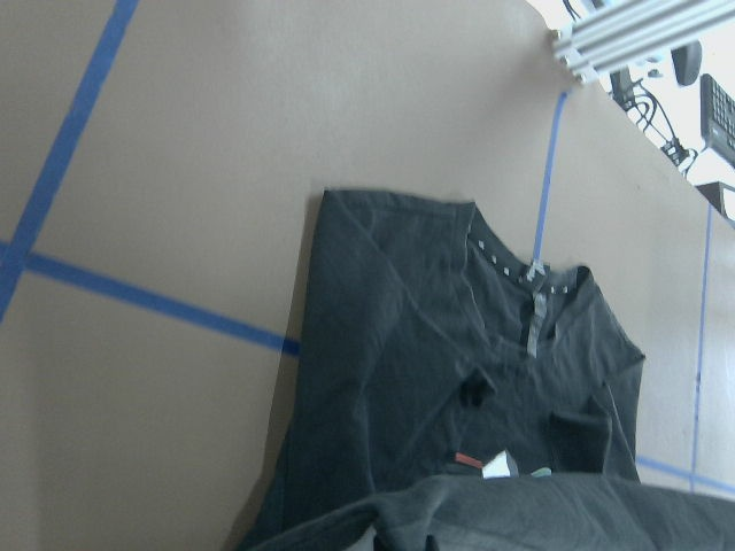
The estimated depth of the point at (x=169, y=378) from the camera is 12 inches.
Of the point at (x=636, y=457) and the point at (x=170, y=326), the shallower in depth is the point at (x=170, y=326).
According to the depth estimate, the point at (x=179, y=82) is 12 inches from the camera.
